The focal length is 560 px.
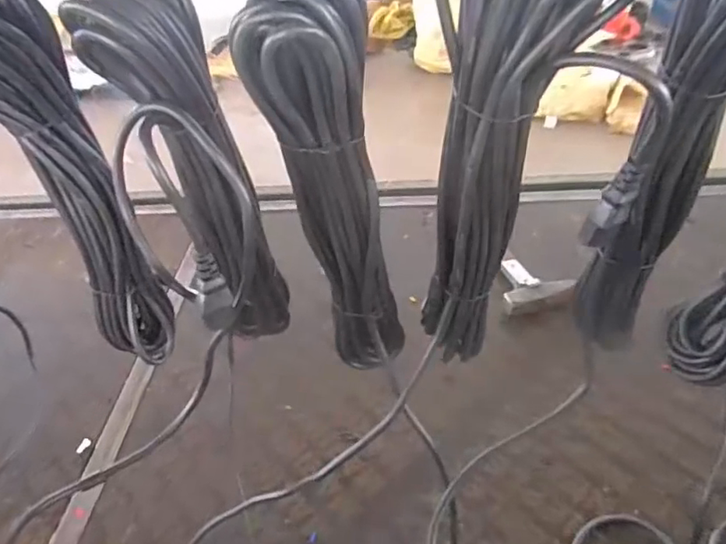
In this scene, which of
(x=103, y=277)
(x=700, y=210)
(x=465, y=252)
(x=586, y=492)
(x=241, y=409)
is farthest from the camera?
(x=700, y=210)

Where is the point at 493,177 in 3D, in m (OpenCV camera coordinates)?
(0.085, -0.062, 0.366)

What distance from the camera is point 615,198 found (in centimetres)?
34.6

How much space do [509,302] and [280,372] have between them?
39.3 centimetres

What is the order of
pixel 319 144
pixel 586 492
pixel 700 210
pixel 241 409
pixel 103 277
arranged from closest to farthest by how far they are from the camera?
1. pixel 319 144
2. pixel 103 277
3. pixel 586 492
4. pixel 241 409
5. pixel 700 210

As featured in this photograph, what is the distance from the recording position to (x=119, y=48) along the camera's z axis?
0.315 metres

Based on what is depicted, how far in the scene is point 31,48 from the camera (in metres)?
0.353

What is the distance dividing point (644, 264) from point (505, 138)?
0.578ft

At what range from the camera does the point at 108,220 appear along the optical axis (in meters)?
0.446

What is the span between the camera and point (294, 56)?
309 mm

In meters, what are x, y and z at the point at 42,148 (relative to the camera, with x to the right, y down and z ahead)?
(-0.234, -0.090, 0.395)

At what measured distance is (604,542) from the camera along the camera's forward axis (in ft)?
2.179

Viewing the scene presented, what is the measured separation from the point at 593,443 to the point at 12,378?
89.1 centimetres

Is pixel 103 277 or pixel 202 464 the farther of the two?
pixel 202 464

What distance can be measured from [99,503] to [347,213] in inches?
23.73

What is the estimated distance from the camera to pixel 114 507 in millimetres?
737

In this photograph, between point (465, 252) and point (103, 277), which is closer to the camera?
point (465, 252)

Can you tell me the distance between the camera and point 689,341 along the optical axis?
481mm

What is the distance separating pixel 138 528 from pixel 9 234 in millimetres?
818

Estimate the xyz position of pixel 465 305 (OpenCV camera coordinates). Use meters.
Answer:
(0.082, 0.026, 0.453)

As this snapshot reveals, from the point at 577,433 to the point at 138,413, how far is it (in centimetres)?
63.6

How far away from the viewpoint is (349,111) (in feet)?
1.108

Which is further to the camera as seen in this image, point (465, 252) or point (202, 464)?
point (202, 464)
